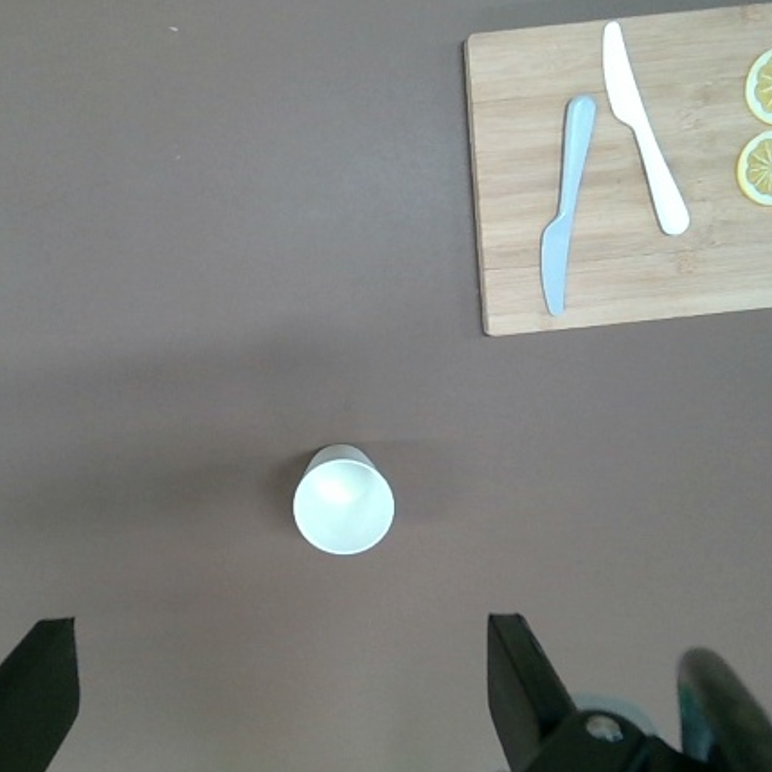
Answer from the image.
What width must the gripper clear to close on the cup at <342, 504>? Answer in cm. 7.7 cm wide.
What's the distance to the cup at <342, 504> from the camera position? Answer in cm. Roughly 54.8 cm.
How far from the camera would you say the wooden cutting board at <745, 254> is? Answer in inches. It's roughly 22.7 in from the lens.
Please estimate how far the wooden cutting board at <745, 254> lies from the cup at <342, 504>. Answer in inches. That's roughly 15.5 in.
